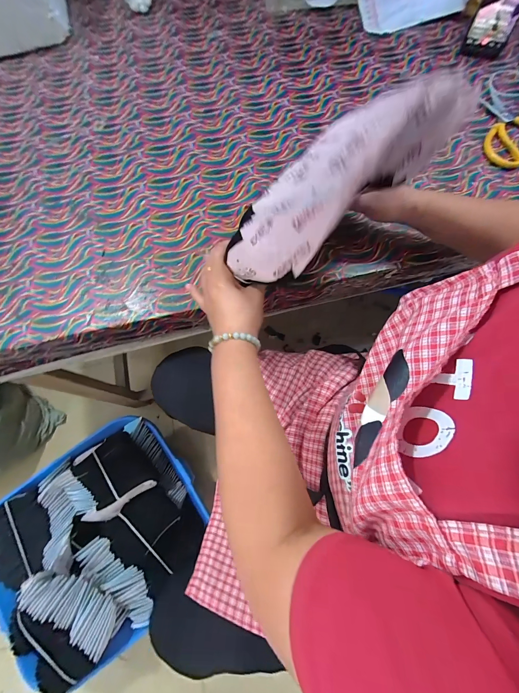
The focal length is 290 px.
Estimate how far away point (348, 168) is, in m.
0.25
